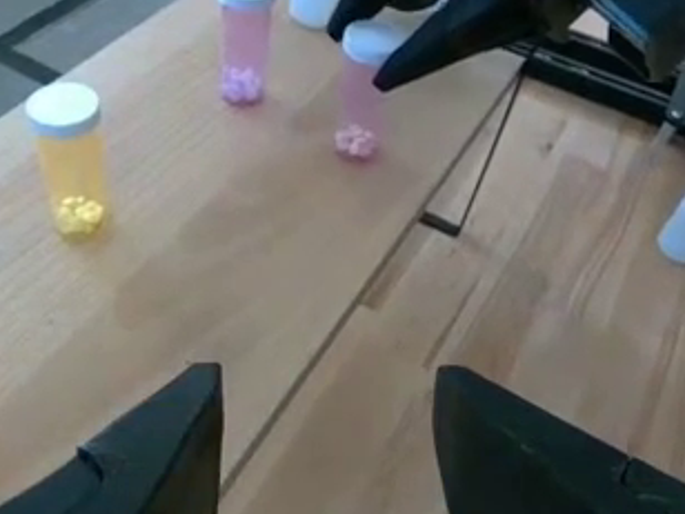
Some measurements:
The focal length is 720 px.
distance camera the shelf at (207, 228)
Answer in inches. 12.0
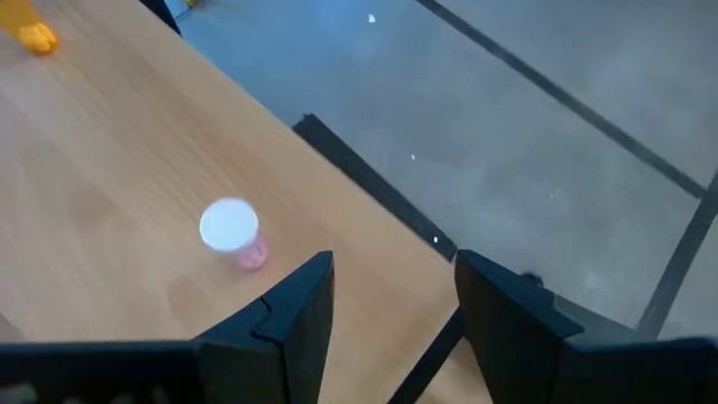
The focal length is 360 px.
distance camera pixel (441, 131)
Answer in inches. 56.8
